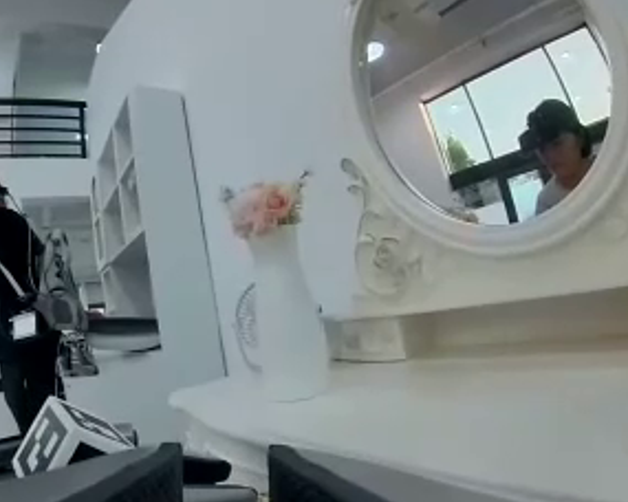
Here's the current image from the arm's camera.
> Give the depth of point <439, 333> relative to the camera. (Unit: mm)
572
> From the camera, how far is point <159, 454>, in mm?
85
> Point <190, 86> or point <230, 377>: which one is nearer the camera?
point <230, 377>
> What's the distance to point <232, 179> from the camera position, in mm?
1077
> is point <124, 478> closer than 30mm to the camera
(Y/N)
N
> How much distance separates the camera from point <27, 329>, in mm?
797
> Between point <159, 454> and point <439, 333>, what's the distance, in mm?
559
